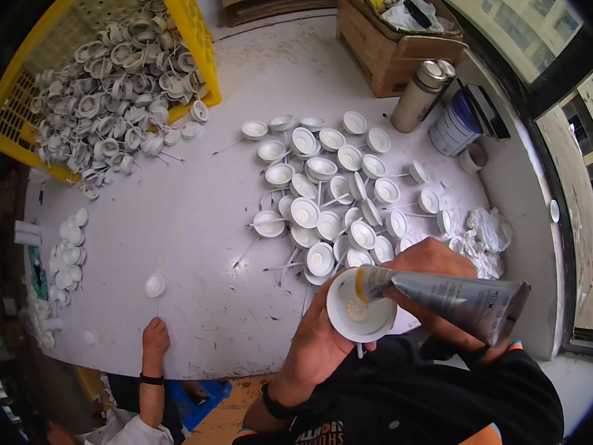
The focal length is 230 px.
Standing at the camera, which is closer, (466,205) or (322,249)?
(322,249)

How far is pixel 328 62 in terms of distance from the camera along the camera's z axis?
25.53 inches

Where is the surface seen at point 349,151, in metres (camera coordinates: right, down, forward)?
(0.141, -0.189, 0.571)

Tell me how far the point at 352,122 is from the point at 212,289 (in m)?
0.584

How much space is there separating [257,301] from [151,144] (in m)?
0.550

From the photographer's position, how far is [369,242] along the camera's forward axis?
49.4 centimetres

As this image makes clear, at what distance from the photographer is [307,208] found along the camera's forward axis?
1.693 ft

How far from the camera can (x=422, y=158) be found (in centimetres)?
57.7

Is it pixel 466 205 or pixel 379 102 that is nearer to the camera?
pixel 466 205

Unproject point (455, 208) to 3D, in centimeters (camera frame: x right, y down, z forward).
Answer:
(46.5, -3.9, 54.8)

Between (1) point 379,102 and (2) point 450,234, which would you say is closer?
(2) point 450,234

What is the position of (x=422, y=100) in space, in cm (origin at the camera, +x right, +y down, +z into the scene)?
(30.7, -29.7, 43.4)

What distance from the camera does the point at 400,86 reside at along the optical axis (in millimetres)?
552

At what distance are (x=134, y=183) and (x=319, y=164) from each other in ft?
1.923

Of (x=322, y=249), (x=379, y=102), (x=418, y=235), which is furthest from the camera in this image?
(x=379, y=102)

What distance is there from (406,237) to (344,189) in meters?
0.195

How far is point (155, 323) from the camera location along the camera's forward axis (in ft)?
1.576

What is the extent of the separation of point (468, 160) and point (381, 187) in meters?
0.319

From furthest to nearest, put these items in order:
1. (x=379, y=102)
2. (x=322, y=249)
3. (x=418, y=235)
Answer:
(x=379, y=102) > (x=418, y=235) > (x=322, y=249)

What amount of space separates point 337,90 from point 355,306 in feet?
2.160

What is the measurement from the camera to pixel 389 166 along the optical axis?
0.568 metres

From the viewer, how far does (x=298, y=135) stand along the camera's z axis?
0.542 m

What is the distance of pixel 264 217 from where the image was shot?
1.726 feet
